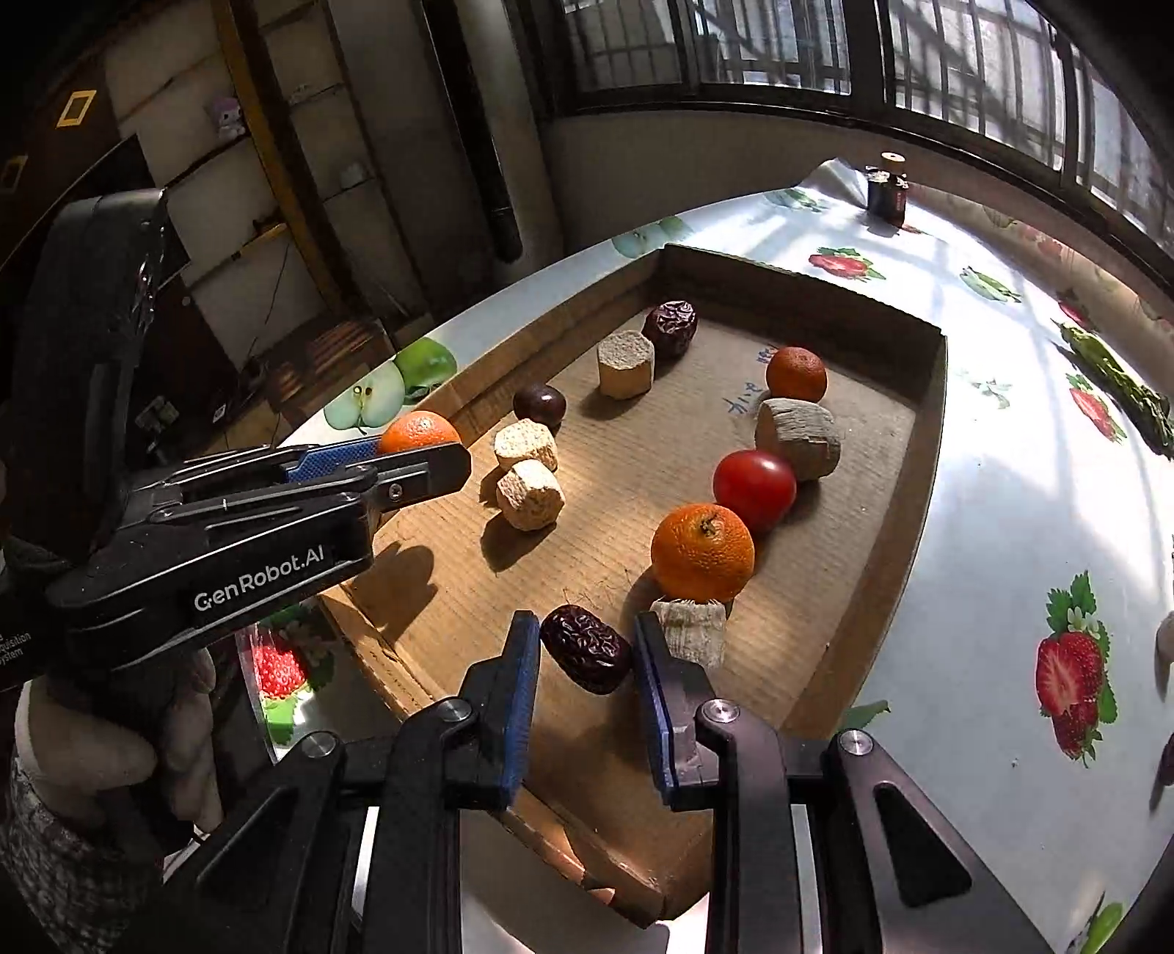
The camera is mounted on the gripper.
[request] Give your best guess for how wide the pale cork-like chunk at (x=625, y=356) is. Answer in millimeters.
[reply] About 27 millimetres.
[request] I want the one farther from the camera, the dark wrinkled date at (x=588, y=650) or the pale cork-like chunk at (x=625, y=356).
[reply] the pale cork-like chunk
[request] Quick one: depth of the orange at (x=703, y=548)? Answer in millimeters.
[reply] Roughly 132 millimetres.
